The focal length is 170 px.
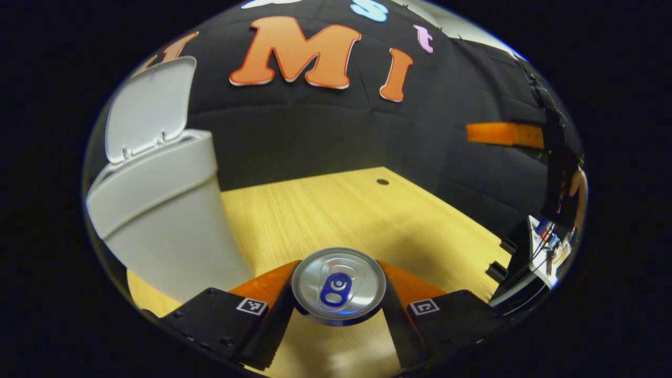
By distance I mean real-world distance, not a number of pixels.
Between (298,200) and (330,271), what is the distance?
1.466 feet

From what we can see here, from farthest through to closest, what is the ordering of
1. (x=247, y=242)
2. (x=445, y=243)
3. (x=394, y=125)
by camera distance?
1. (x=394, y=125)
2. (x=445, y=243)
3. (x=247, y=242)

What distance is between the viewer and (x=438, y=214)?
0.535 m

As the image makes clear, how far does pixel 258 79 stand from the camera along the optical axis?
12.32 inches

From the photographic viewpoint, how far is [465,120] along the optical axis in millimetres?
641

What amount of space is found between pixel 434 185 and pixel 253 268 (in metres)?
1.172

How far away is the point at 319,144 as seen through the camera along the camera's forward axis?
0.595 meters

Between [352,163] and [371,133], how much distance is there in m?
0.182

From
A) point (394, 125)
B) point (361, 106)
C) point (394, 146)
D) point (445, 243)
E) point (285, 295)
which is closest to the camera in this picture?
point (285, 295)

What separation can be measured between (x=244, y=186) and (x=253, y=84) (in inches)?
15.85

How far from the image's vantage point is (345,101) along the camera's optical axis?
19.97 inches

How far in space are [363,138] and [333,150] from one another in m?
0.147

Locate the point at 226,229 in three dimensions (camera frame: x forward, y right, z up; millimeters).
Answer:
(193, -153, -54)

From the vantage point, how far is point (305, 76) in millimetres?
373

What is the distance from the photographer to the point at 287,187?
23.95 inches

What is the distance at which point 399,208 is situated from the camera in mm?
552

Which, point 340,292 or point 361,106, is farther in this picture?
point 361,106

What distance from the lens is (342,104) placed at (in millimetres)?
510

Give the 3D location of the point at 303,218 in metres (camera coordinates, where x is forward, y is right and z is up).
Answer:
(0.469, -0.095, -0.076)

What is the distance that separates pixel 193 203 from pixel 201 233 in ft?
0.158

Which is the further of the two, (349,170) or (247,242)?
(349,170)

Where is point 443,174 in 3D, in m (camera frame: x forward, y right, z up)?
(0.942, 0.707, 0.155)
